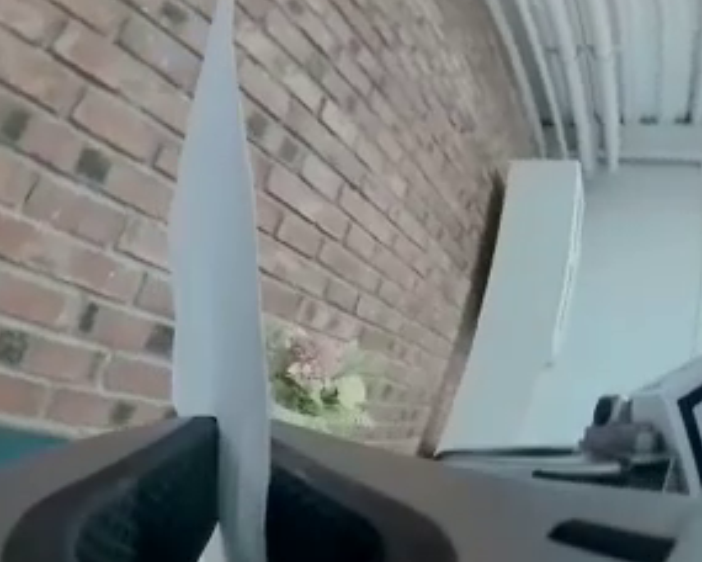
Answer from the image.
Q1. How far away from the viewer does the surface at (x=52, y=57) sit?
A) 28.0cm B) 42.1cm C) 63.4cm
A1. A

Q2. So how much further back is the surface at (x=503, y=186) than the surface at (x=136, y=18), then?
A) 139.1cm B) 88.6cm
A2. A

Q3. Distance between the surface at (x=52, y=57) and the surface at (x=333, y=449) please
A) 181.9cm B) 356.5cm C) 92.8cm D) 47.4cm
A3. D

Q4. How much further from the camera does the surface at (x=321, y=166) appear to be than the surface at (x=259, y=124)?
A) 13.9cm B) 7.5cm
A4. A

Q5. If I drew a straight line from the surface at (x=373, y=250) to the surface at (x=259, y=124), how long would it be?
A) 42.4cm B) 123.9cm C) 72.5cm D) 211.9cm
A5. A

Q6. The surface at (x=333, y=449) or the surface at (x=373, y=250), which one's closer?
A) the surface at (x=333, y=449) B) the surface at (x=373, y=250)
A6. A

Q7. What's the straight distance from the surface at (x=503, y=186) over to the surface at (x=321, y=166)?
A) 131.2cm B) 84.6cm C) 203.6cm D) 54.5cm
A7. A

